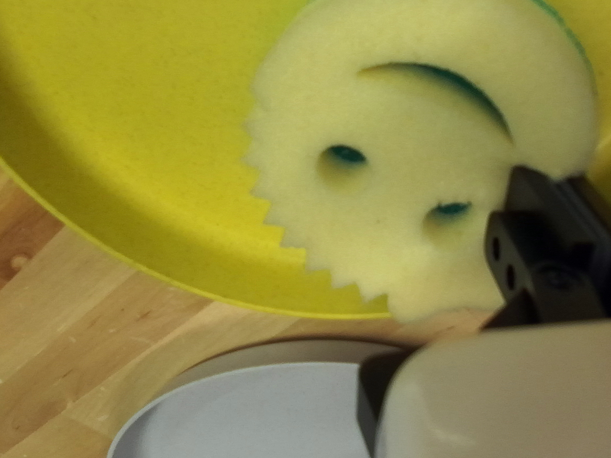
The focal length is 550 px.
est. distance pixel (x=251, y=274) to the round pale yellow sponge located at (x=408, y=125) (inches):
4.1
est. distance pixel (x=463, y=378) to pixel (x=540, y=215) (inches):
2.8
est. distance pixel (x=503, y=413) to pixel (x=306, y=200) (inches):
4.1
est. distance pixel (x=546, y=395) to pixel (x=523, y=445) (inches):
0.3
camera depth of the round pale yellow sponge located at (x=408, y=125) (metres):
0.144
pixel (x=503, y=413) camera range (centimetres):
6.7
